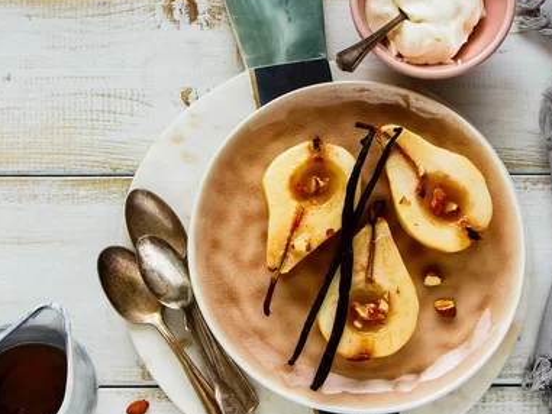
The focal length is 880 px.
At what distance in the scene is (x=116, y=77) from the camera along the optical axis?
2.97 feet

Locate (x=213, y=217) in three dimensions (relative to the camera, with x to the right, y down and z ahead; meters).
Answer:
(-0.06, 0.01, 0.86)

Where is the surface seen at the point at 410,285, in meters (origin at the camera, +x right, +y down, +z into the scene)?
(0.12, 0.07, 0.82)

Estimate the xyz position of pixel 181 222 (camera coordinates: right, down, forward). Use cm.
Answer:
(-9, 2, 87)

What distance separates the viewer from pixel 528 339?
2.95ft

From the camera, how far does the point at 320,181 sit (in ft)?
2.69

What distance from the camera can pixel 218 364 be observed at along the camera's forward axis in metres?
0.86

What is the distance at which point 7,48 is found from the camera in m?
0.90

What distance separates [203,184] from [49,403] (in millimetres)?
246

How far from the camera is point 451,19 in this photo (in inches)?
32.3

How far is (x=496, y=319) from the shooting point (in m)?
0.85

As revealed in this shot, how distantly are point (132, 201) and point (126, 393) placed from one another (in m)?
0.20

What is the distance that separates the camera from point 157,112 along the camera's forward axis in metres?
0.90

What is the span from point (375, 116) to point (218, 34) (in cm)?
19

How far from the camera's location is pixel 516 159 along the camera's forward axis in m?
0.91

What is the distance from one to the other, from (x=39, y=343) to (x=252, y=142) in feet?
0.91

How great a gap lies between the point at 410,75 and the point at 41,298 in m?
0.43

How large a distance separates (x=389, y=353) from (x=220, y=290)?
0.56 ft
